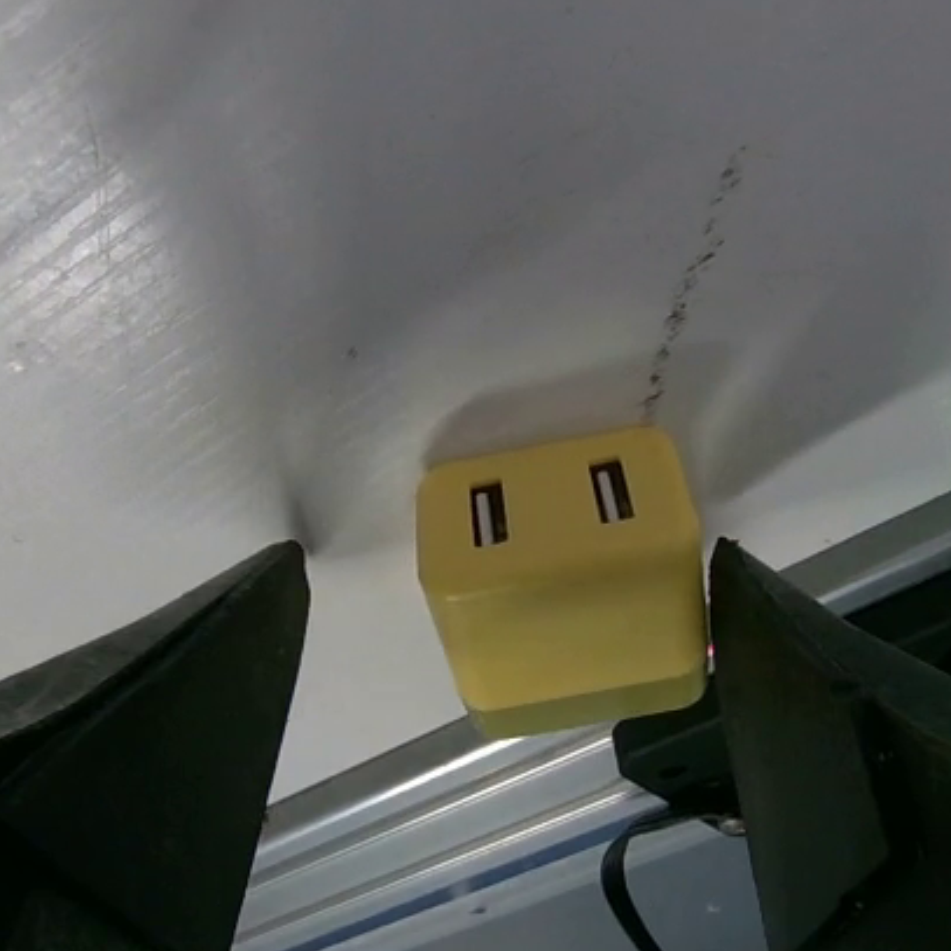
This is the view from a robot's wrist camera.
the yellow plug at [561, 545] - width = 3.8 cm
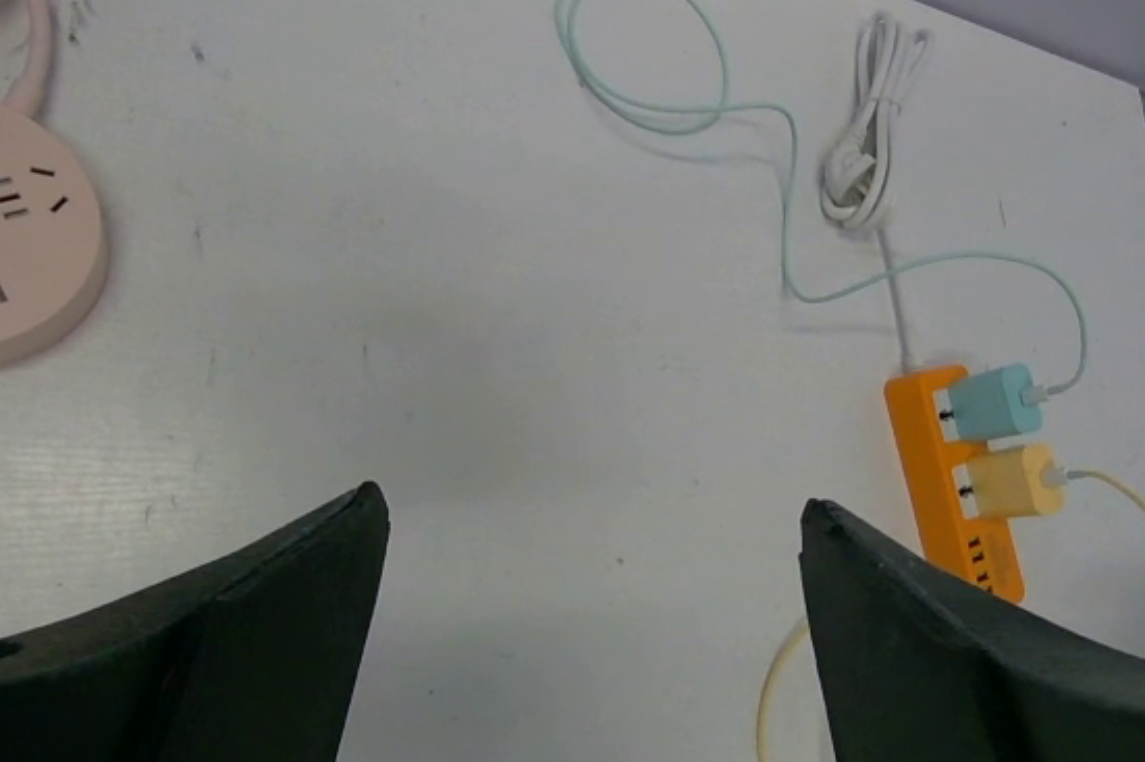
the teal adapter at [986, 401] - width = 5.0 cm
